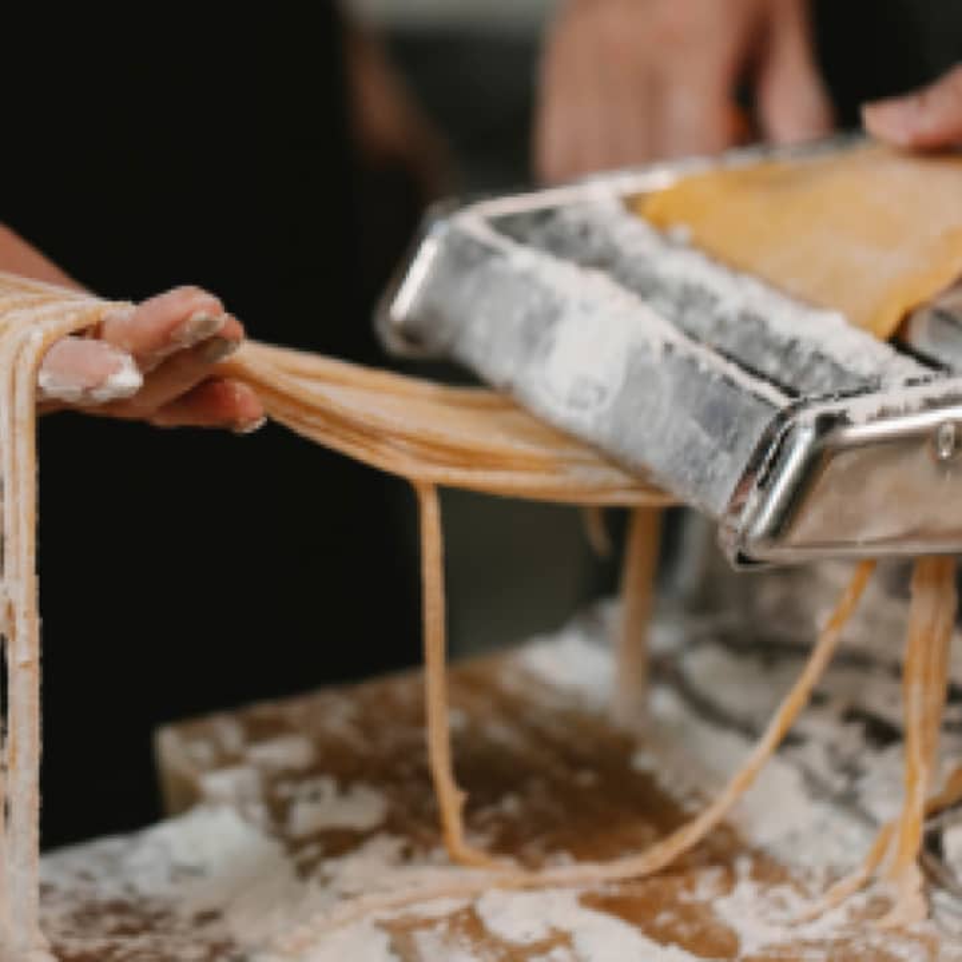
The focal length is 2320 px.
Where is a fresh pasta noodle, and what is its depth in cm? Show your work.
Position in the image: (655, 850)
Edge pixels: (286, 951), (874, 567)
Size in pixels = sqrt((874 - 286)^2 + (951 - 567)^2) = 702 px
Real size: about 26.2 cm
Distance = focal length * real size / size in pixels = 2320 * 26.2 / 702 = 86.6 cm
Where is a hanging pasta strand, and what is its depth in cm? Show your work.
Position in the image: (440, 683)
Edge pixels: (424, 485), (456, 859)
Size in pixels = sqrt((456 - 424)^2 + (859 - 485)^2) = 375 px
Real size: about 13.9 cm
Distance = focal length * real size / size in pixels = 2320 * 13.9 / 375 = 86.0 cm
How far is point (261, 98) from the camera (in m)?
1.164
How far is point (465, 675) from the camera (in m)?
1.089
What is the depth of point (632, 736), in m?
1.017
